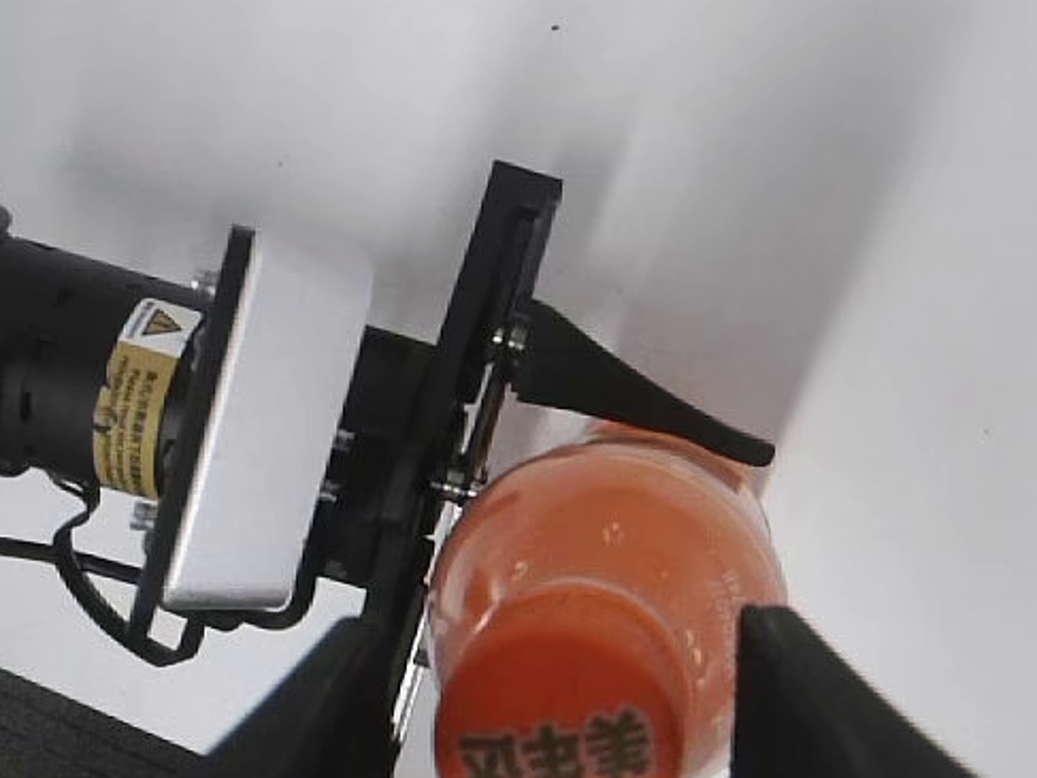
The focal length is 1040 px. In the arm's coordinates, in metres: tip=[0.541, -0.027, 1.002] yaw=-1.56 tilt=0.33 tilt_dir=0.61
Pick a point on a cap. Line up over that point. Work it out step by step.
Cap: at (558, 751)
Going straight down, the gripper lands at: (563, 691)
Offset right in the picture ≈ 0.000 m
Offset up in the picture ≈ -0.006 m
Picture right, in the arm's axes = (cos(yaw), sin(yaw)) = (cos(-1.56), sin(-1.56)) = (0.011, -1.000)
Picture up, in the arm's axes = (-sin(yaw), cos(yaw)) = (1.000, 0.011)
Move = offset right × picture right + offset up × picture up = 0.000 × (0.011, -1.000) + (-0.006) × (1.000, 0.011) = (-0.006, 0.000) m
Target = tip + move = (0.541, -0.027) + (-0.006, 0.000) = (0.535, -0.027) m
Length of the move = √((-0.006)² + 0.000²) = 0.006 m
Lined up before moving (within 0.02 m)? 0.006 < 0.02, so yes
